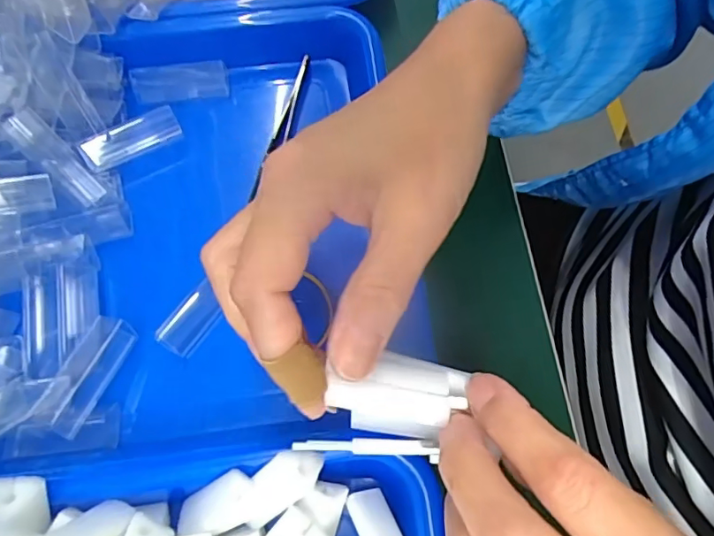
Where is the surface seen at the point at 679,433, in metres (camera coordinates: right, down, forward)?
(0.170, 0.087, 0.276)

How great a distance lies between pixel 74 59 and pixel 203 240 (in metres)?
0.114

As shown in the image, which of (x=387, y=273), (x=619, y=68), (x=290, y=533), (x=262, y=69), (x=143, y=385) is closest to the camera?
(x=387, y=273)

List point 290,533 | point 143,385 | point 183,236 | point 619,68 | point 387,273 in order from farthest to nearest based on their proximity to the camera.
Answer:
point 183,236
point 143,385
point 619,68
point 290,533
point 387,273

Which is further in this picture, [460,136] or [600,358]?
[600,358]

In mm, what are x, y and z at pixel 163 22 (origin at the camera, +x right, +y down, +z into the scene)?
(-110, -140, 300)

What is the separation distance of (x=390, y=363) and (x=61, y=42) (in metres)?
0.230

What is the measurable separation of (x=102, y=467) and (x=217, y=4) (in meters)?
0.251

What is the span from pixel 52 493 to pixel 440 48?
0.774 feet

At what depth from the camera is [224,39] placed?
1.007 feet

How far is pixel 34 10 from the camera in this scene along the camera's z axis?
0.256m

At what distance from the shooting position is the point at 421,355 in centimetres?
21.2

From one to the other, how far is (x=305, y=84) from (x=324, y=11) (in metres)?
0.042

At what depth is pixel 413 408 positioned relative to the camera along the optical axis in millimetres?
185

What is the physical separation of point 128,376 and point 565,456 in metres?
0.202

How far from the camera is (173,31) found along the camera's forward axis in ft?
0.984

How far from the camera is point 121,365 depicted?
0.836 ft

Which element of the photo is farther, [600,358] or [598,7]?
[600,358]

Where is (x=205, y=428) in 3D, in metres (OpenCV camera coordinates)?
(-0.072, 0.076, 0.250)

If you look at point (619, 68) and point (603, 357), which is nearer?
point (619, 68)

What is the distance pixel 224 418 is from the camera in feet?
0.827

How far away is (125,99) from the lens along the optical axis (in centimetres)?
30.7

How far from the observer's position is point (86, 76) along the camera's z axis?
28.4cm
